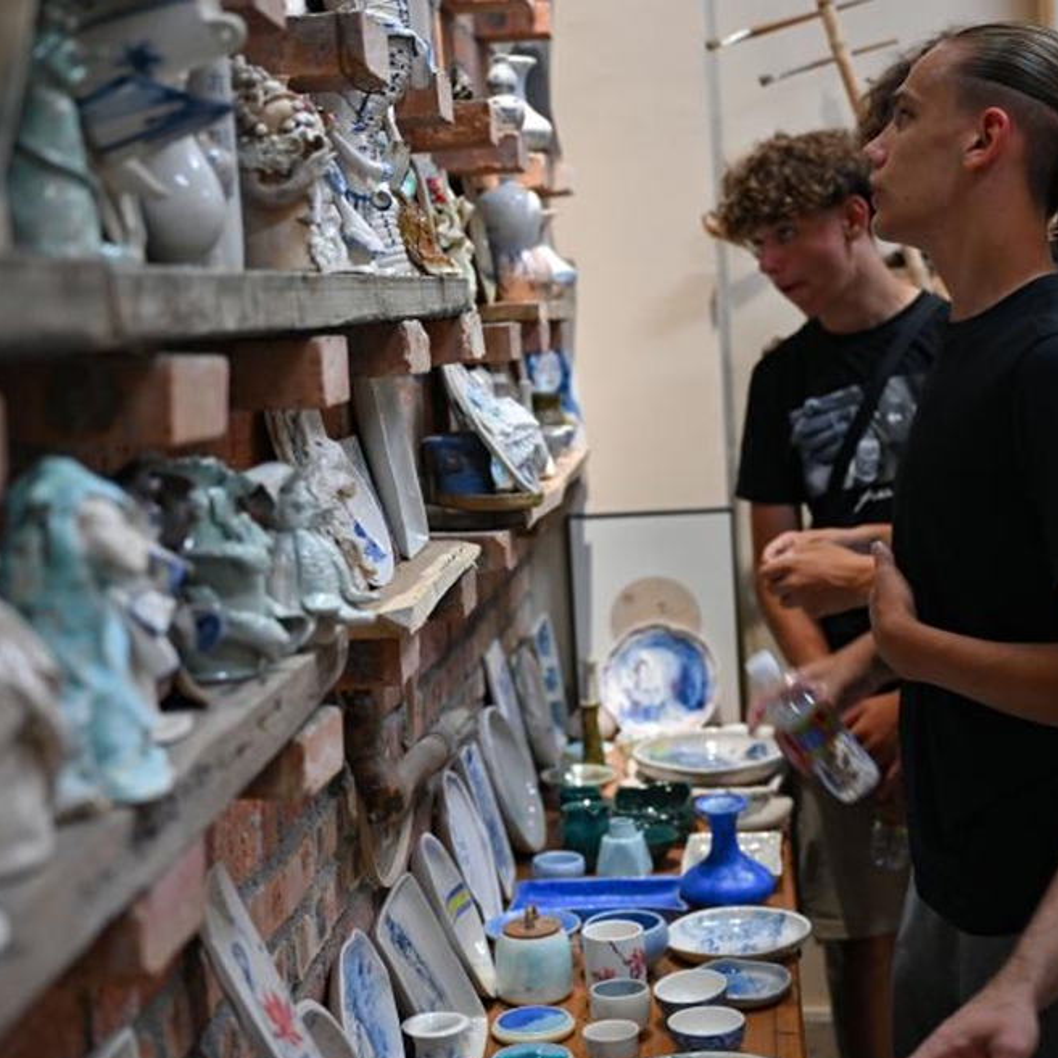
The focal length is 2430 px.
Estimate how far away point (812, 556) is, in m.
2.856
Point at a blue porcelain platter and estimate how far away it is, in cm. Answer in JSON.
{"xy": [601, 896], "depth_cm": 282.7}
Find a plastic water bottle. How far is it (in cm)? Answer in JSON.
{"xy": [812, 731], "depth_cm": 262.0}
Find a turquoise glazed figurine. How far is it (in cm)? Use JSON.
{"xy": [84, 627], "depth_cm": 134.4}
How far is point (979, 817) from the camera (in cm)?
219.4
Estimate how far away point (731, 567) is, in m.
3.899
